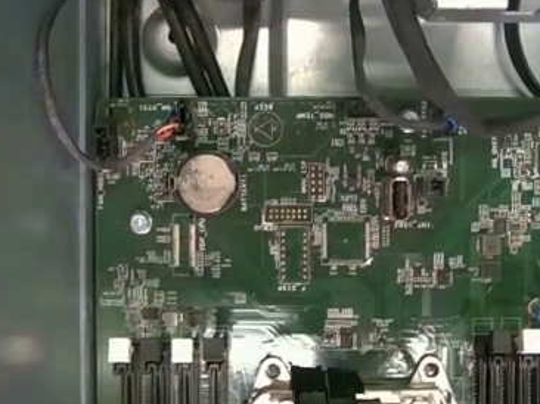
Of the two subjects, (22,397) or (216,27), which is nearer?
(22,397)

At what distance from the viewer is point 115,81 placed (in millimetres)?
220

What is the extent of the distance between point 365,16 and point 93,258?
0.444ft

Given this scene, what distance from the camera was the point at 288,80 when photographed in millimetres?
222

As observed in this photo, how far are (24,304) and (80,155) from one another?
0.046 metres

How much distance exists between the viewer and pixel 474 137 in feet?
0.681

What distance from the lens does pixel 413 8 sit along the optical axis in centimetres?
13.4

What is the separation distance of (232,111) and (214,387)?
0.323 ft

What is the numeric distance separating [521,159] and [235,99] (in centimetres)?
10.6

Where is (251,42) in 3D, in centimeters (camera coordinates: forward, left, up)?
(22.1, 0.7, 6.1)

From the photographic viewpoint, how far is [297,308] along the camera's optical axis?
21.2cm

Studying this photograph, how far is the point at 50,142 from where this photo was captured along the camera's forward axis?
179 millimetres

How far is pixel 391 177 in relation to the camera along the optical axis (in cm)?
20.0

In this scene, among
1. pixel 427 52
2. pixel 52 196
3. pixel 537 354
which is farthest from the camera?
pixel 537 354

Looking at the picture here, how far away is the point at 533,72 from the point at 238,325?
14.6 cm

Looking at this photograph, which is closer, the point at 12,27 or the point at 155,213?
the point at 12,27

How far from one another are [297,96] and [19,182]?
9.7 centimetres

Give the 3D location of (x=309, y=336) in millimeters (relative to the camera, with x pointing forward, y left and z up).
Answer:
(213, -14, -48)

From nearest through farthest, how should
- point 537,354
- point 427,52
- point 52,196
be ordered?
point 427,52
point 52,196
point 537,354

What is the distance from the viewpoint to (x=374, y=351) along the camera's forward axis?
0.697 feet

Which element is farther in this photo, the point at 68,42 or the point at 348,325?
the point at 348,325

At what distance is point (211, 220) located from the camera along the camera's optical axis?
21.1 cm

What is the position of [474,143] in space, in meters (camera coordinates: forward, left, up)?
(0.208, -0.074, 0.021)
